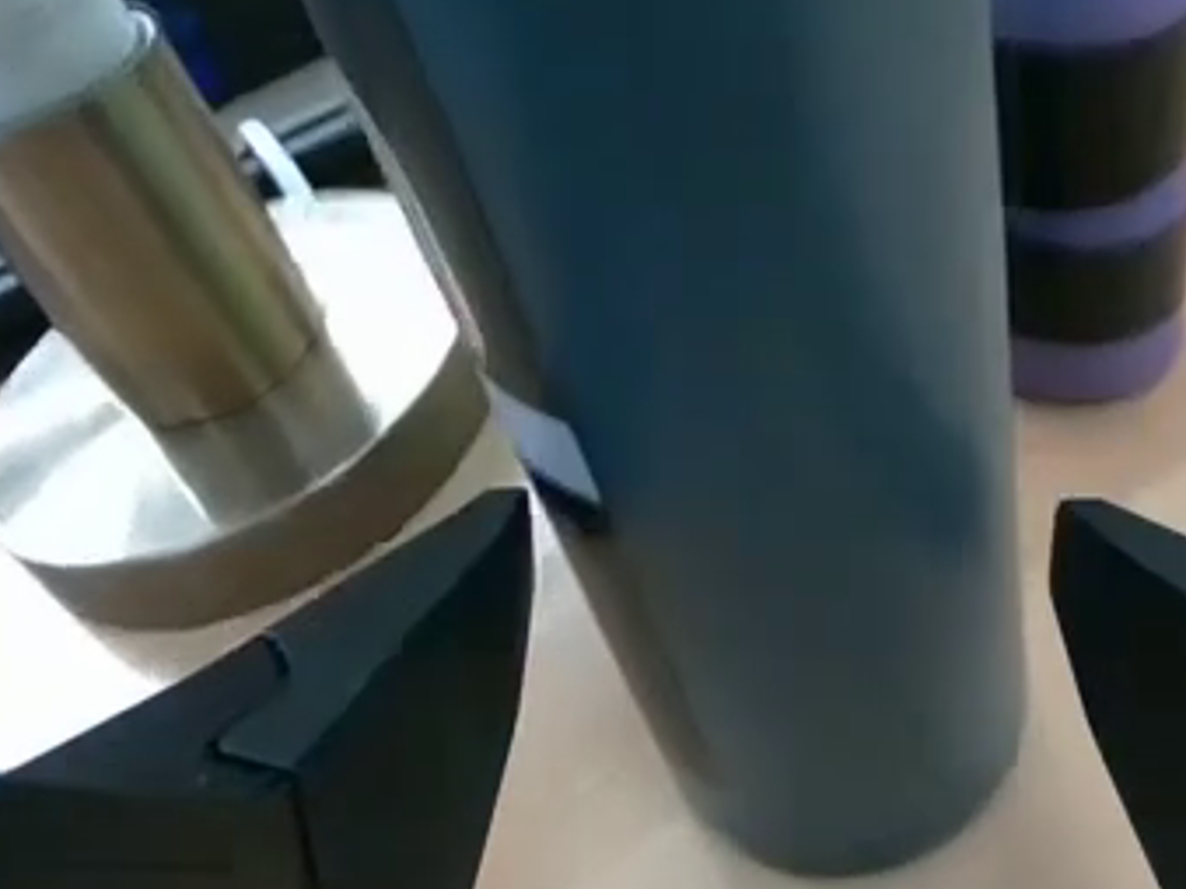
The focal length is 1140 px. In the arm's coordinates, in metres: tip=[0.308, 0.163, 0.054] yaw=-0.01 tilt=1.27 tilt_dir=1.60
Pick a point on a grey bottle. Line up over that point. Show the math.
Grey bottle: pixel (648, 229)
Going straight down, the gripper lands at: (834, 822)
Error right in the image ≈ -0.007 m
Error up in the image ≈ -0.009 m (measured parallel to the ground, though from here the point appears above the landing spot)
Image right, in the arm's axes = (cos(yaw), sin(yaw)) = (cos(-0.01), sin(-0.01)) = (1.000, -0.010)
Image up, in the arm's axes = (-sin(yaw), cos(yaw)) = (0.010, 1.000)
Move = error right × image right + error up × image up = -0.007 × (1.000, -0.010) + (-0.009) × (0.010, 1.000) = (-0.007, -0.009) m
Goal = tip + move = (0.308, 0.163) + (-0.007, -0.009) = (0.301, 0.154) m
Length of the move = √((-0.007)² + (-0.009)²) = 0.011 m
Lined up before moving (within 0.02 m)? 0.011 < 0.02, so yes
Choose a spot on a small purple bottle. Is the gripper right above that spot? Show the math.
Small purple bottle: pixel (1093, 124)
Going straight down, the gripper lands at: (834, 822)
Error right in the image ≈ 0.043 m
Error up in the image ≈ 0.058 m
Image right, in the arm's axes = (cos(yaw), sin(yaw)) = (cos(-0.01), sin(-0.01)) = (1.000, -0.010)
Image up, in the arm's axes = (-sin(yaw), cos(yaw)) = (0.010, 1.000)
Move = error right × image right + error up × image up = 0.043 × (1.000, -0.010) + 0.058 × (0.010, 1.000) = (0.044, 0.058) m
Goal = tip + move = (0.308, 0.163) + (0.044, 0.058) = (0.352, 0.221) m
Length of the move = √(0.044² + 0.058²) = 0.073 m
Lined up (within 0.02 m)? 0.073 ≥ 0.02, so no
